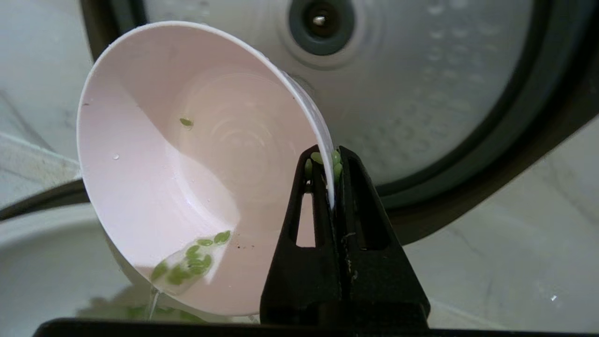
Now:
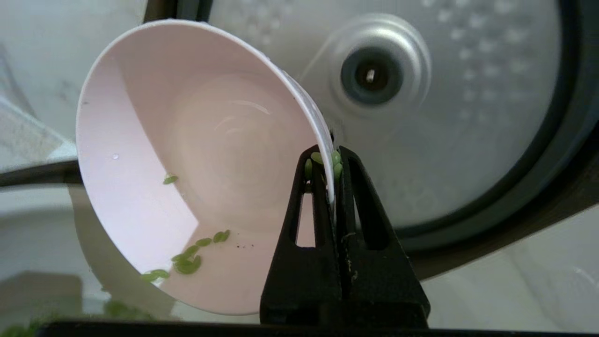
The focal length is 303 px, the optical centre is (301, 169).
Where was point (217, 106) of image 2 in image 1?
[169, 95]
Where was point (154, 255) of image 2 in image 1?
[148, 256]
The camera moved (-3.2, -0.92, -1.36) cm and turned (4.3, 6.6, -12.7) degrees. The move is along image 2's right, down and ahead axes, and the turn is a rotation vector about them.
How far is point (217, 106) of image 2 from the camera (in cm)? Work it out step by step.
Same point in image 1: (169, 95)
Lens distortion: small
Without the rotation = (169, 95) rotated by (-4.3, -6.6, 12.7) degrees = (147, 83)
Disparity in x = 147 − 217 = -70 px
Pixels from centre = 147 − 301 = -154 px
Depth = (focal length × move right − pixels from centre × move ahead) / disparity = (303 × (-3.2) − (-154) × (-1.36)) / (-70) = (-969.6 − 209.44) / (-70) = -1179.04 / (-70) = 16.8 cm
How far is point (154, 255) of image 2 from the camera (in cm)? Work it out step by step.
Same point in image 1: (148, 256)
Lens distortion: small
Without the rotation = (148, 256) rotated by (-4.3, -6.6, 12.7) degrees = (77, 245)
Disparity in x = 77 − 154 = -77 px
Pixels from centre = 77 − 301 = -224 px
Depth = (focal length × move right − pixels from centre × move ahead) / disparity = (303 × (-3.2) − (-224) × (-1.36)) / (-77) = (-969.6 − 304.64) / (-77) = -1274.24 / (-77) = 16.5 cm
